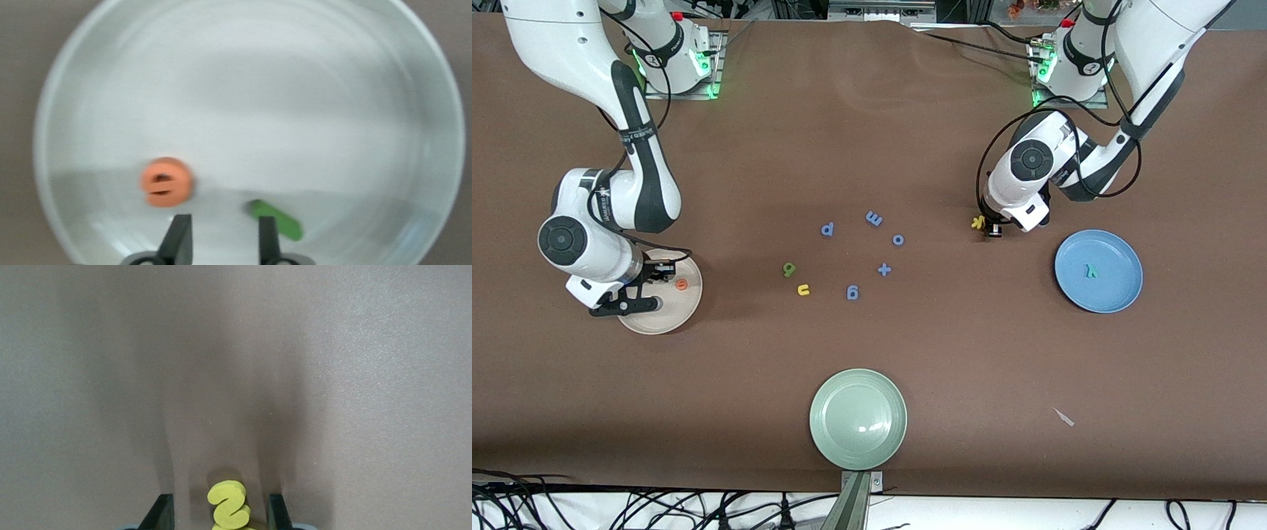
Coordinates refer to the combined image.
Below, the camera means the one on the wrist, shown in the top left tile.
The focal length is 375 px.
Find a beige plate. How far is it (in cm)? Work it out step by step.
Location: (249, 15)
Endpoints: (41, 198), (452, 72)
Size in the image = √((452 - 41)² + (198 - 72)²) = 430 px
Real size ≈ 19.4 cm
Depth = focal length × real size / size in the image = 375 × 19.4 / 430 = 16.9 cm
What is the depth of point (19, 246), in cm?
20.8
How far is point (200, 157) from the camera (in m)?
0.192
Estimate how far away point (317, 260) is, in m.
0.207
